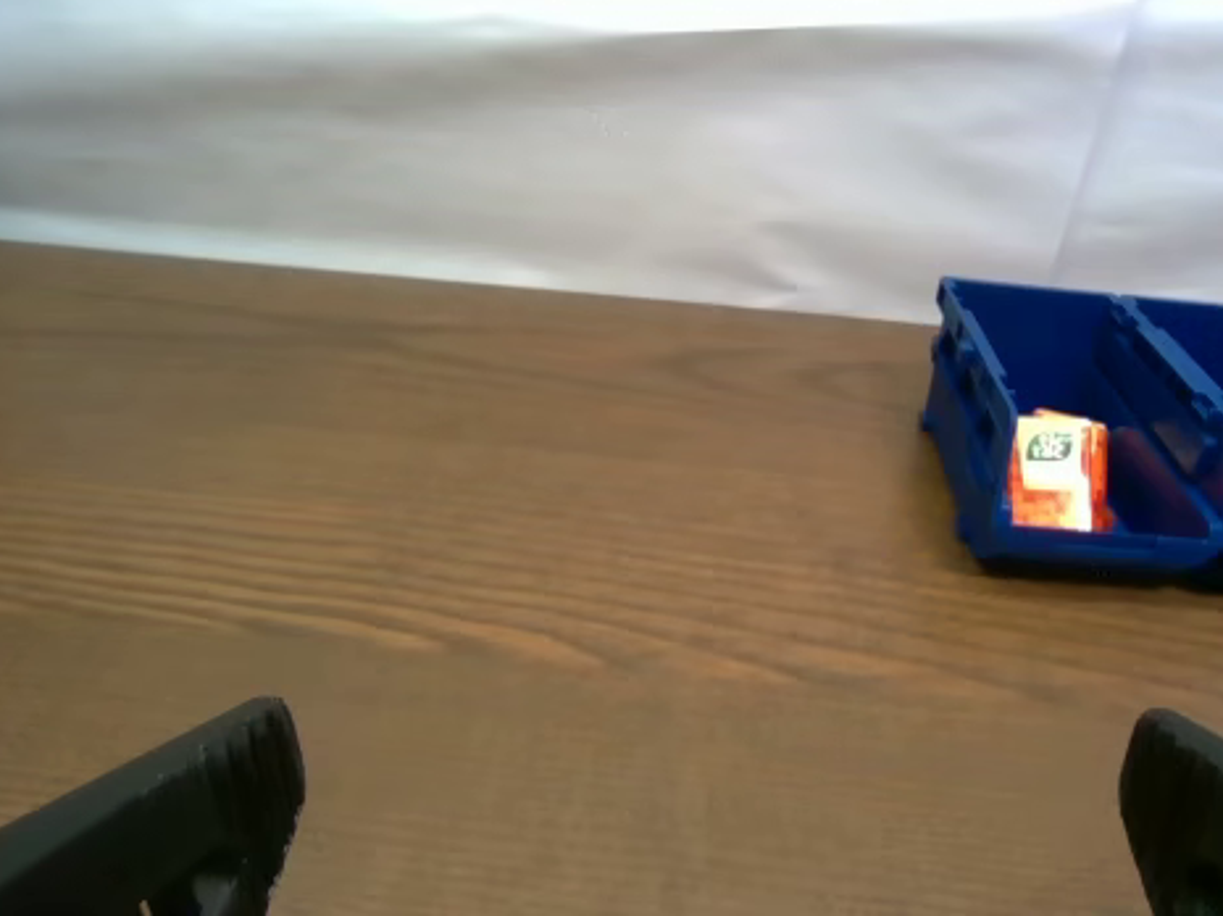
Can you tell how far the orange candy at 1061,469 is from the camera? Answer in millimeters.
377 mm

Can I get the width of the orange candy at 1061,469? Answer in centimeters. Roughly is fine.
4 cm

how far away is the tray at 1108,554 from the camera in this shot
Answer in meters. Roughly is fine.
0.36 m

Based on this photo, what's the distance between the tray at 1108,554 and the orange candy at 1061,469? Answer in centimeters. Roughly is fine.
4 cm

